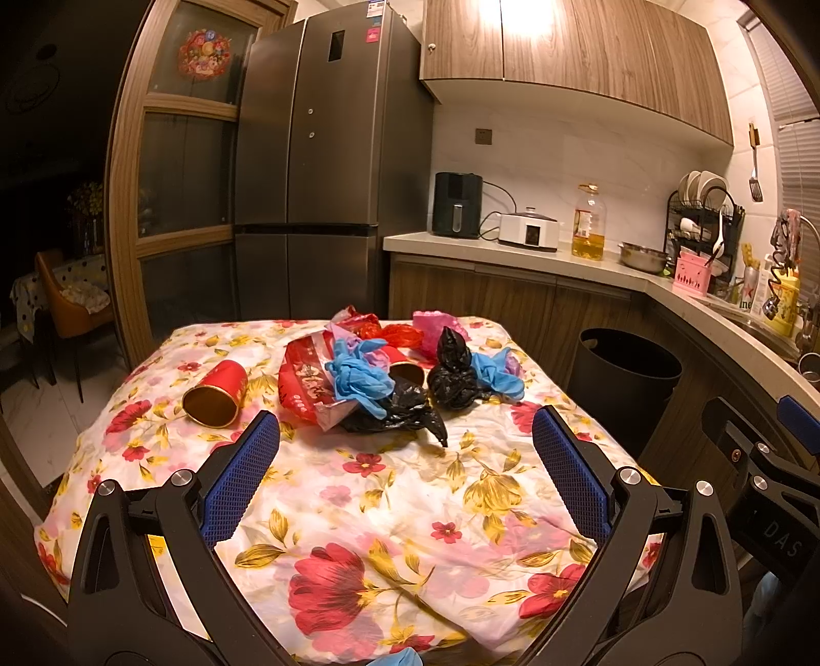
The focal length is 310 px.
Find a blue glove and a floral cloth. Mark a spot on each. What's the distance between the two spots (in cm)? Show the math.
Blue glove: at (357, 380), depth ≈ 32.6 cm
Floral cloth: at (368, 546), depth ≈ 21.5 cm
Difference across the image ≈ 13.1 cm
Depth difference = 32.6 − 21.5 = 11.1 cm
Distance = √(difference across the image² + depth difference²) = √(13.1² + 11.1²) = 17.2 cm
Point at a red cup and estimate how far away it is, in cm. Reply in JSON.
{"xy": [211, 403], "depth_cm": 32.4}
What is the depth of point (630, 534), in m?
0.044
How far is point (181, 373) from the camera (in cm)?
40.7
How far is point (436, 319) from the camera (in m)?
0.504
